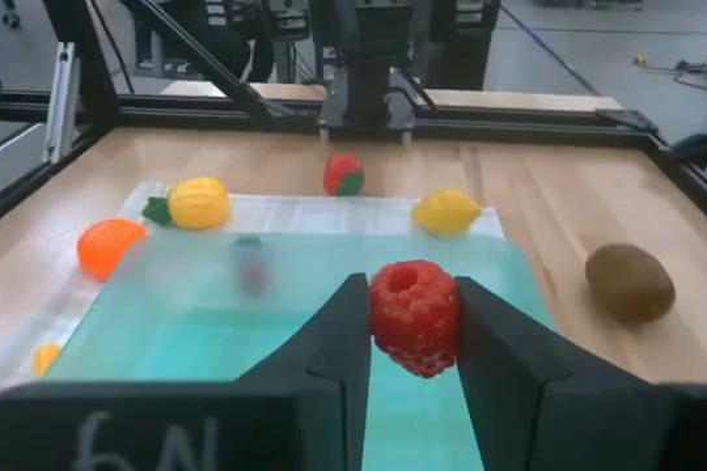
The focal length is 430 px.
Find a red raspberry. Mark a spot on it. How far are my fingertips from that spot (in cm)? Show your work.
Where the fingertips would meet: pixel (404, 307), depth ~ 10.9 cm
Red raspberry: pixel (414, 314), depth ~ 9.2 cm
Ahead = object depth - fingertip depth = 9.2 - 10.9 = -1.7 cm
Right of the fingertips ~ 0.1 cm
Down from the fingertips ~ -0.1 cm
Straight-line distance = sqrt(ahead**2 + right**2 + down**2) = sqrt((-1.7)**2 + 0.1**2 + (-0.1)**2) = 1.7 cm
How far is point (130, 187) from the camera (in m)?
0.461
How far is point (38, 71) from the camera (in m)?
2.820
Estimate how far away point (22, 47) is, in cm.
319.8
